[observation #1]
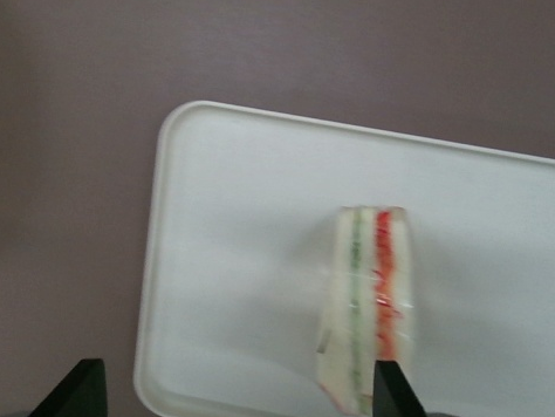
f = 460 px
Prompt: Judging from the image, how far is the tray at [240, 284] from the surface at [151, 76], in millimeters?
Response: approximately 175 millimeters

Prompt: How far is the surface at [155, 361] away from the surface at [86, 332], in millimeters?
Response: approximately 66 millimeters

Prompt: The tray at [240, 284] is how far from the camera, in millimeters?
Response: approximately 365 millimeters

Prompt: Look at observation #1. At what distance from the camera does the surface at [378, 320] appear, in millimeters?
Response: approximately 289 millimeters

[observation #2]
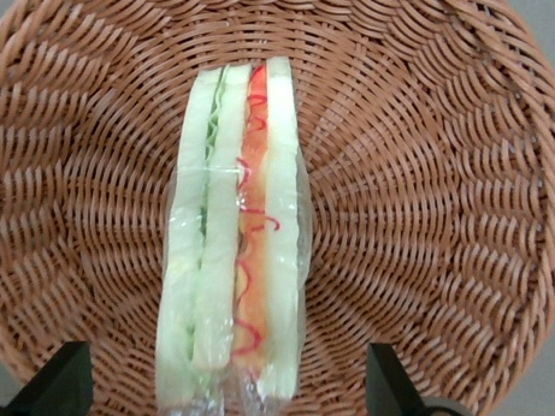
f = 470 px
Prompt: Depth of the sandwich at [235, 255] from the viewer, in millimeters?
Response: approximately 164 millimeters

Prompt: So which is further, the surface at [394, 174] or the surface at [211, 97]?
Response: the surface at [394, 174]

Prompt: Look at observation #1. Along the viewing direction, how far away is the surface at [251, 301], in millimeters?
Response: approximately 367 millimeters

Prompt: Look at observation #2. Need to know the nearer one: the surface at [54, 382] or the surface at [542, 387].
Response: the surface at [54, 382]

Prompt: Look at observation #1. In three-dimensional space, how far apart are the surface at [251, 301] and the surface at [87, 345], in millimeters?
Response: approximately 152 millimeters

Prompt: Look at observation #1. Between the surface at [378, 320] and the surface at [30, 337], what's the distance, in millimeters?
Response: approximately 303 millimeters

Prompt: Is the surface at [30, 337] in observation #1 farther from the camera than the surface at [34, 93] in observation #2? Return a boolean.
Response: true

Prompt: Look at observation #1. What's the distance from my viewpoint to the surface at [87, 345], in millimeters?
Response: approximately 390 millimeters

